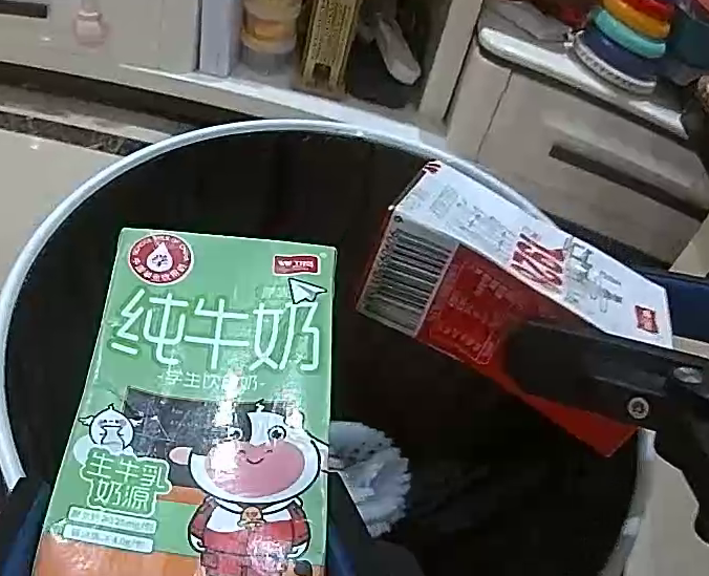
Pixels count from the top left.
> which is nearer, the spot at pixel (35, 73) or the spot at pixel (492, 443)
the spot at pixel (492, 443)
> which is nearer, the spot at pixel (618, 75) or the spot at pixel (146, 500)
the spot at pixel (146, 500)
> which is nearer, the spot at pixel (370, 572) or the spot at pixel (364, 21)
the spot at pixel (370, 572)
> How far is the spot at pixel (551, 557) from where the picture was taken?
179 mm
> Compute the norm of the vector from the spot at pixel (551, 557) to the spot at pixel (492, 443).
76 mm
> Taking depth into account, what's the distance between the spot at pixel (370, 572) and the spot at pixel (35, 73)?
1139 mm
